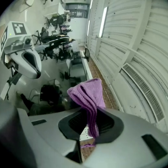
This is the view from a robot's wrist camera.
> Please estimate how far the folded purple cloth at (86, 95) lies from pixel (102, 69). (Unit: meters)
approximately 1.907 m
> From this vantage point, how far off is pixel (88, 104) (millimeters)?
approximately 85 mm
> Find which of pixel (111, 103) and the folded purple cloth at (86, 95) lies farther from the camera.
pixel (111, 103)
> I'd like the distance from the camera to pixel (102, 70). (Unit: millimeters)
approximately 1760 mm
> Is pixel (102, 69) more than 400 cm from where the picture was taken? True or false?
false
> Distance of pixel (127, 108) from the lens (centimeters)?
approximately 73.4 cm
